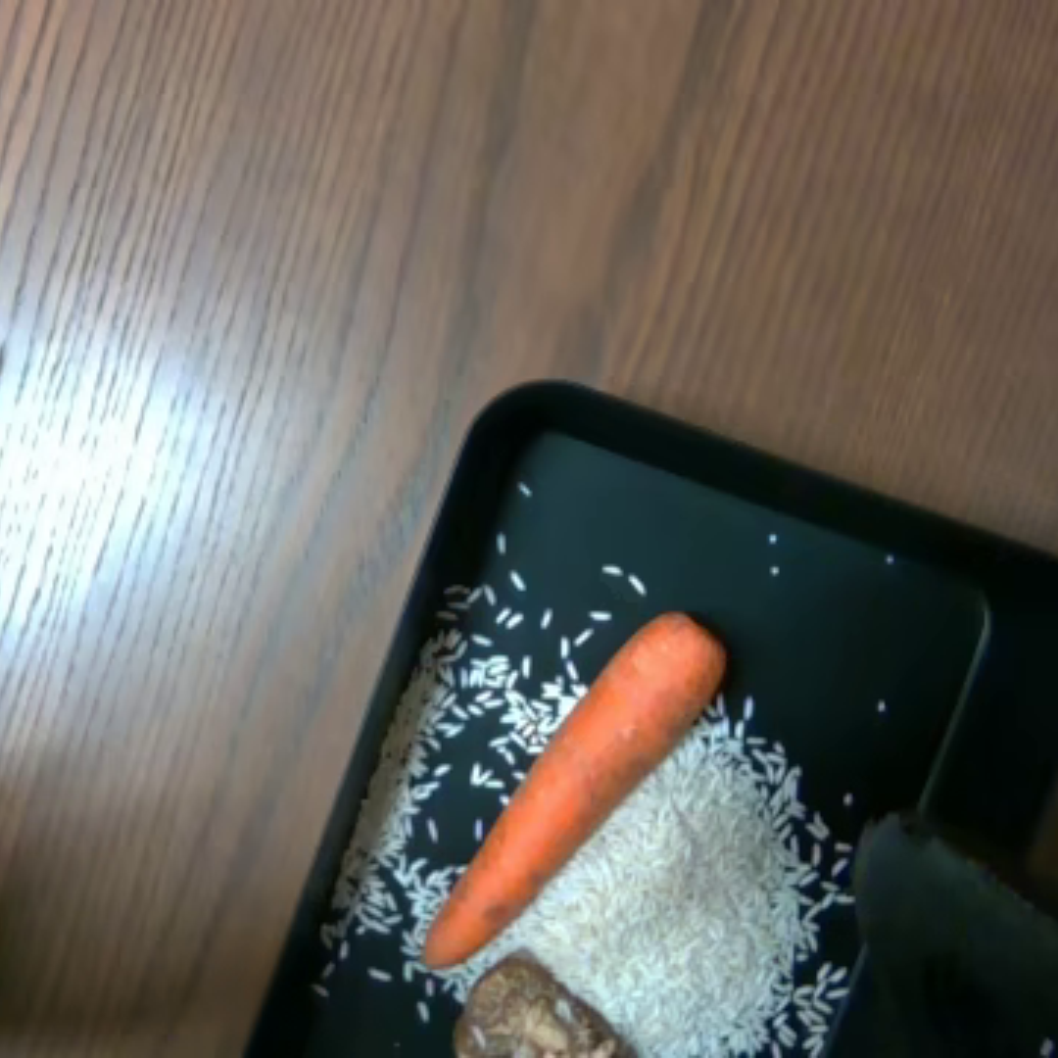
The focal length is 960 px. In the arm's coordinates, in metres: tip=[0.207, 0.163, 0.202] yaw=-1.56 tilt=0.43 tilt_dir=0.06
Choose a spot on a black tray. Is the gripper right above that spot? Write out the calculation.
Black tray: at (915, 633)
Going straight down, the gripper lands at: (418, 623)
Error right in the picture ~ 0.157 m
Error up in the picture ~ -0.002 m
Picture right, in the arm's axes = (cos(yaw), sin(yaw)) = (cos(-1.56), sin(-1.56)) = (0.011, -1.000)
Picture up, in the arm's axes = (-sin(yaw), cos(yaw)) = (1.000, 0.011)
Move = error right * picture right + error up * picture up = 0.157 * (0.011, -1.000) + (-0.002) * (1.000, 0.011) = (0.000, -0.157) m
Goal = tip + move = (0.207, 0.163) + (0.000, -0.157) = (0.207, 0.006) m
Length of the move = sqrt(0.000**2 + (-0.157)**2) = 0.157 m
Lined up (within 0.02 m)? 0.157 >= 0.02, so no
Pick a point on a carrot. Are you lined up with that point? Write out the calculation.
Carrot: at (621, 733)
Going straight down, the gripper lands at: (418, 623)
Error right in the picture ~ 0.061 m
Error up in the picture ~ -0.031 m
Picture right, in the arm's axes = (cos(yaw), sin(yaw)) = (cos(-1.56), sin(-1.56)) = (0.011, -1.000)
Picture up, in the arm's axes = (-sin(yaw), cos(yaw)) = (1.000, 0.011)
Move = error right * picture right + error up * picture up = 0.061 * (0.011, -1.000) + (-0.031) * (1.000, 0.011) = (-0.030, -0.061) m
Goal = tip + move = (0.207, 0.163) + (-0.030, -0.061) = (0.177, 0.102) m
Length of the move = sqrt((-0.030)**2 + (-0.061)**2) = 0.068 m
Lined up (within 0.02 m)? 0.068 >= 0.02, so no
